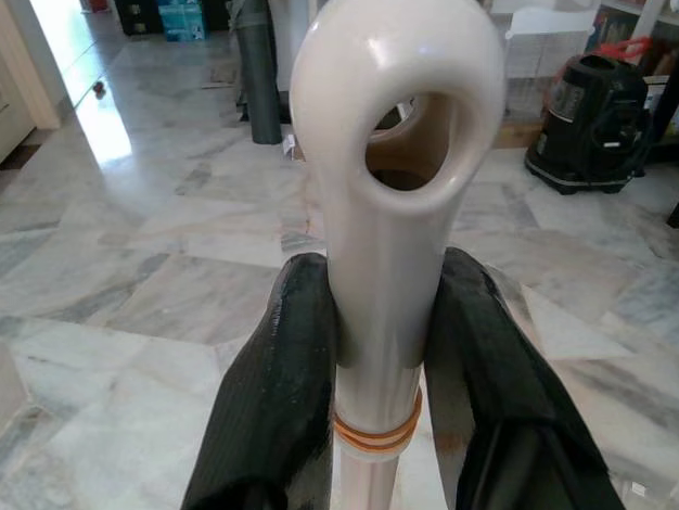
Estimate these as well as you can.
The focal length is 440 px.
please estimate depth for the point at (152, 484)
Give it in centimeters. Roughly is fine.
80 cm.
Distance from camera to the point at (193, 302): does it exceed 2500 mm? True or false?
False.
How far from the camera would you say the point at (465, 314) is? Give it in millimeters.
81 mm.
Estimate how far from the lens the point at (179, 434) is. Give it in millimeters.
869 mm.
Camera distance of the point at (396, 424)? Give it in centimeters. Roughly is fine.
11 cm.
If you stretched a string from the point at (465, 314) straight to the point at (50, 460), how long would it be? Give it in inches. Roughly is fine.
40 in.
